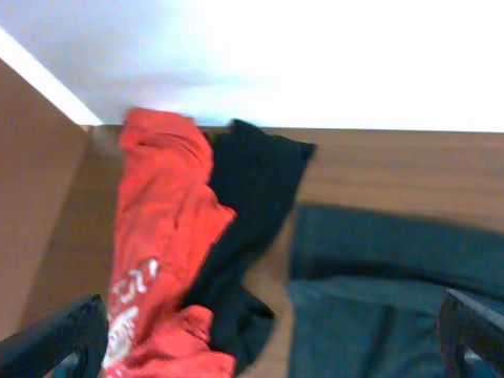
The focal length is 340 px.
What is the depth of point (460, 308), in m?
0.084
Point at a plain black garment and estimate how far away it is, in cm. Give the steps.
Position in the image: (259, 159)
Opposite edges: (215, 349), (265, 135)
Apparent size = sqrt((265 - 215)^2 + (349 - 135)^2) = 220 px
Physical size: about 36.0 cm
Depth = focal length * physical size / apparent size = 340 * 36.0 / 220 = 55.6 cm
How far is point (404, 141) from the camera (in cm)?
59.1
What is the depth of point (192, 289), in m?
0.519
